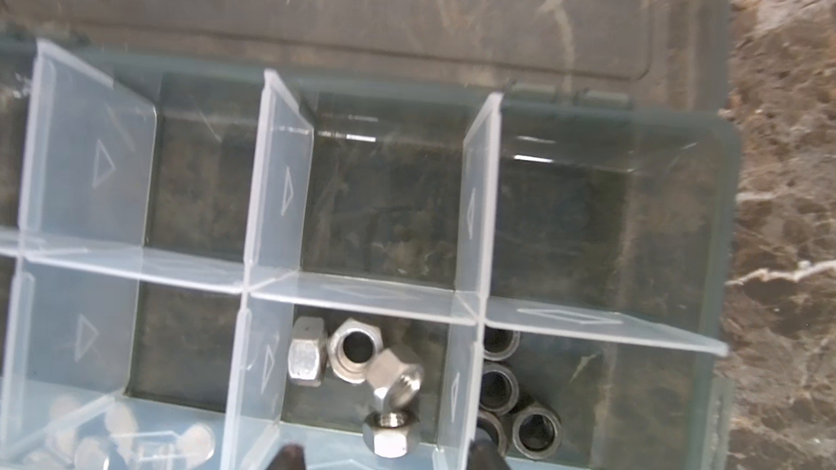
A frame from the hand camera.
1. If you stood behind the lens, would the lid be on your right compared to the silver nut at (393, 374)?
Yes.
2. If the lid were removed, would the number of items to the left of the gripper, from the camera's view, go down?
No.
